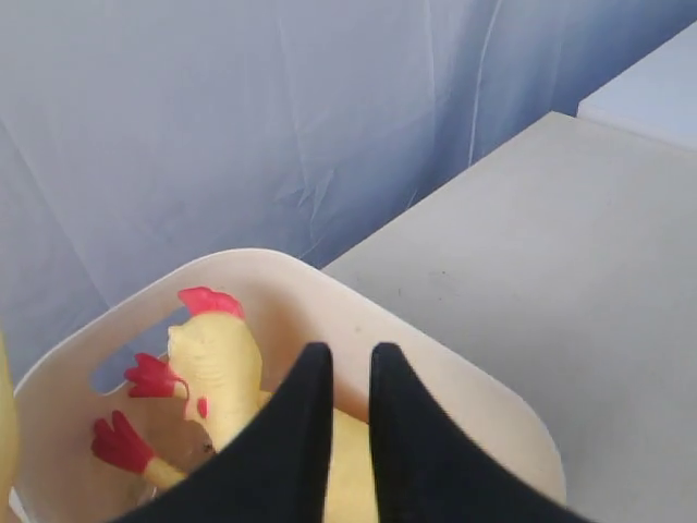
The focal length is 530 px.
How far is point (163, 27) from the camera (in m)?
0.430
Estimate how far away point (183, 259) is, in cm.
55.1
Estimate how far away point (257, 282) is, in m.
0.349
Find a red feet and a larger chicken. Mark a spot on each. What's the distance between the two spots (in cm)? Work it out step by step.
Red feet: pixel (117, 446), depth: about 30.7 cm
Larger chicken: pixel (211, 371), depth: about 28.4 cm
Gap in the image plane: about 7.6 cm
Depth gap = 30.7 - 28.4 = 2.3 cm
Straight-line distance = sqrt(gap in the image plane^2 + depth gap^2) = sqrt(7.6^2 + 2.3^2) = 7.9 cm
